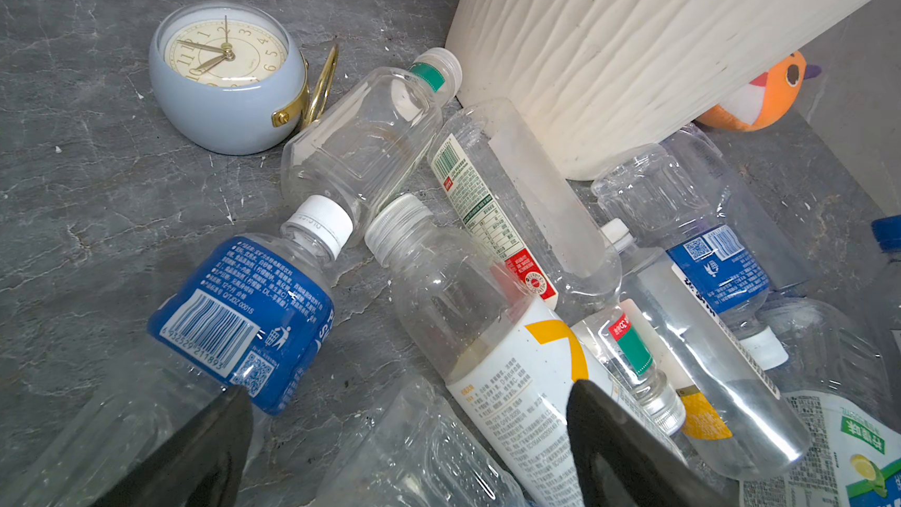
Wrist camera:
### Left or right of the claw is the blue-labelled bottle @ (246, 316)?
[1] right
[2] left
2

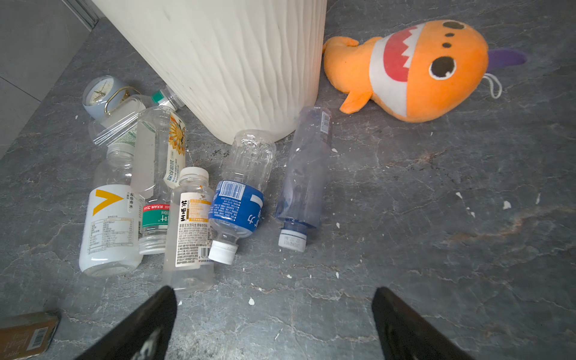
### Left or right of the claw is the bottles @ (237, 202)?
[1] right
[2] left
2

